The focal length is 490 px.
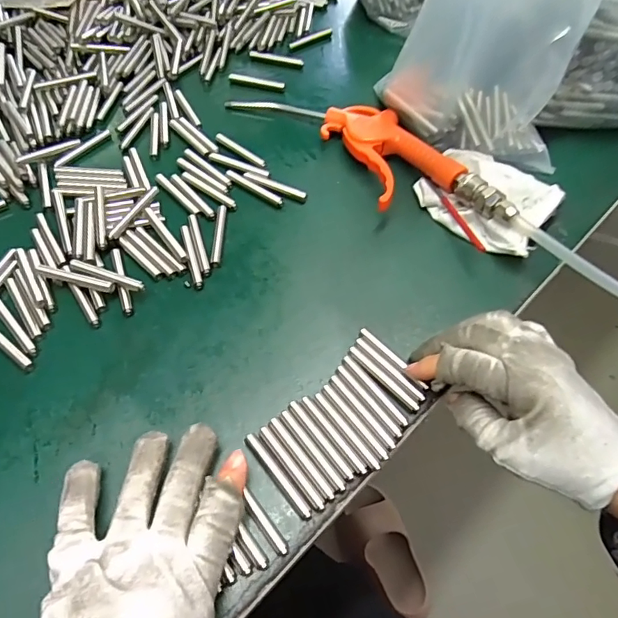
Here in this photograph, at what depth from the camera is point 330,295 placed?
0.359 m

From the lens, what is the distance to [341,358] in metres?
0.324

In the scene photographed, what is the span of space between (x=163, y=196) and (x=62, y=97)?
6.79 inches

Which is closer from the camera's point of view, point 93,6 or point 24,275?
point 24,275

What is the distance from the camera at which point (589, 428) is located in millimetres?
257

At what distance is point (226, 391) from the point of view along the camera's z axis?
1.036 feet

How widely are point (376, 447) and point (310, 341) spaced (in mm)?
84

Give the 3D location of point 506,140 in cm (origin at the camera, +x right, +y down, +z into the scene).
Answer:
(17.4, -14.8, 42.7)

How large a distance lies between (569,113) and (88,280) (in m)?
0.435

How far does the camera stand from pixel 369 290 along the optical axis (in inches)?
14.27

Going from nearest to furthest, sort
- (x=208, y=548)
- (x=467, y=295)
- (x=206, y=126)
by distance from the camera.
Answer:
(x=208, y=548)
(x=467, y=295)
(x=206, y=126)

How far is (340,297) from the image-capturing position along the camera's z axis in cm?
35.8

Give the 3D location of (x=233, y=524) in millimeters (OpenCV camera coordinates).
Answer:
(-40, 112, 253)

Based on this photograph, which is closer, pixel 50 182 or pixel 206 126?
pixel 50 182

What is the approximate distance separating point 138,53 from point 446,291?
39.8 centimetres

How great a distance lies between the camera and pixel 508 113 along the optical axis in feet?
1.419

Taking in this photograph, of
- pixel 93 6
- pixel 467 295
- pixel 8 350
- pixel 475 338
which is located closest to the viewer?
pixel 475 338

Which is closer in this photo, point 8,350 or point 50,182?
point 8,350

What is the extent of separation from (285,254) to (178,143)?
0.161m

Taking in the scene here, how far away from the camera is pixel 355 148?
41.4cm

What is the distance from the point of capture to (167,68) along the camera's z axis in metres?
0.494

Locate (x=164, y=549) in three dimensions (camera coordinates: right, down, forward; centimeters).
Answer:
(-7.1, 11.8, 23.9)

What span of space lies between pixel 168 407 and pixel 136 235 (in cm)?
14.5
